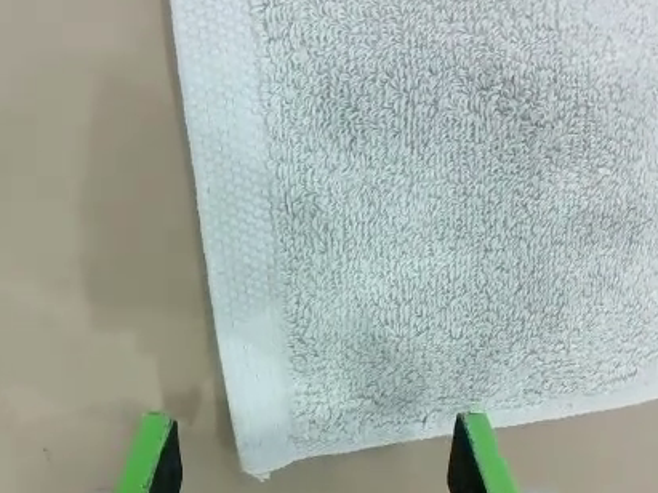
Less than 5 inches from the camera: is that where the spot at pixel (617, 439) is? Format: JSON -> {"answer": false}
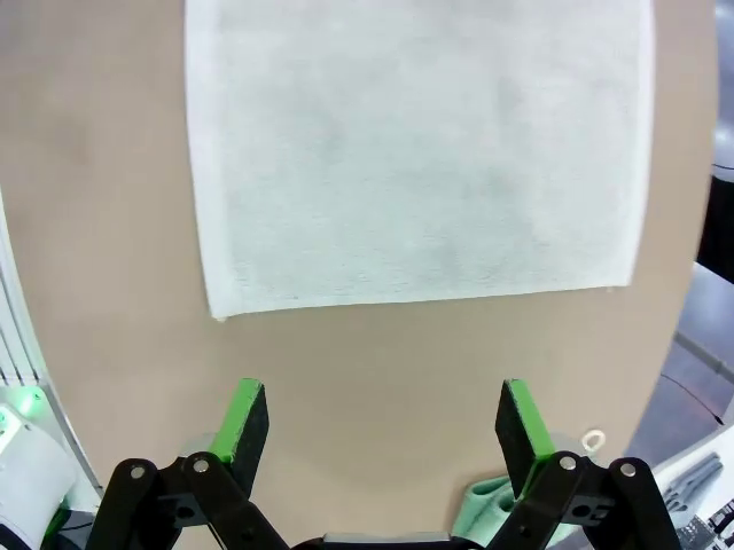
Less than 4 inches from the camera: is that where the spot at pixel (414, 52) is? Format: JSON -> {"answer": false}
